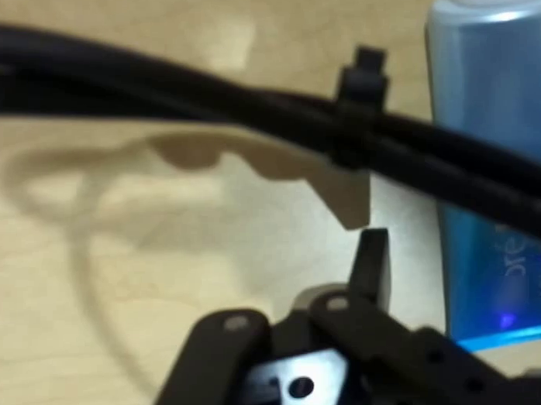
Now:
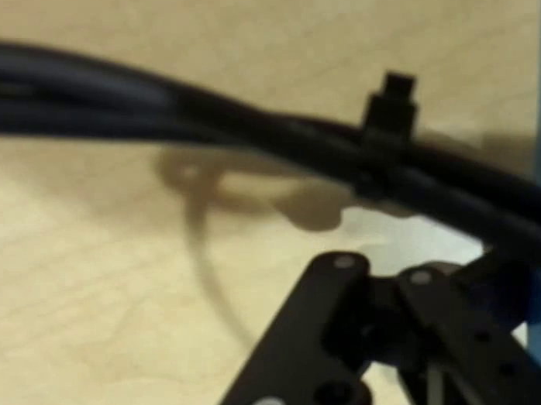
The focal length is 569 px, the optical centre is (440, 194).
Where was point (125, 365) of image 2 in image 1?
[141, 284]
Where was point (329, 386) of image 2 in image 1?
on the gripper
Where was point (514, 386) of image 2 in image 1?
on the gripper
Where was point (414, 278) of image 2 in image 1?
on the gripper
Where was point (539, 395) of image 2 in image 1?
on the gripper
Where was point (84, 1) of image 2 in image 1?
out of view
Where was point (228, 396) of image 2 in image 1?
on the gripper
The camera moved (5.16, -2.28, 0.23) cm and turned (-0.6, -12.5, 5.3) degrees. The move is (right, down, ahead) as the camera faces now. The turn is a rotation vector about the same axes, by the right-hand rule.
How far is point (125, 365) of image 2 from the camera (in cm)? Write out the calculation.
Match in image 1: (141, 284)
Lens distortion: small
Without the rotation = (141, 284) rotated by (0.6, 12.5, -5.3) degrees = (294, 290)
Disparity in x = 294 − 125 = 169 px
Pixels from centre = 294 − 440 = -146 px
Depth = (focal length × move right − pixels from centre × move ahead) ÷ disparity = (569 × 5.16 − (-146) × 0.23) ÷ 169 = (2936.04 − (-33.58)) ÷ 169 = 2969.62 ÷ 169 = 17.6 cm
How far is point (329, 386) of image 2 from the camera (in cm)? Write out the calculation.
Match in image 1: it moves with the camera, so can't triangulate
Depth by eye ≈ 9.4 cm
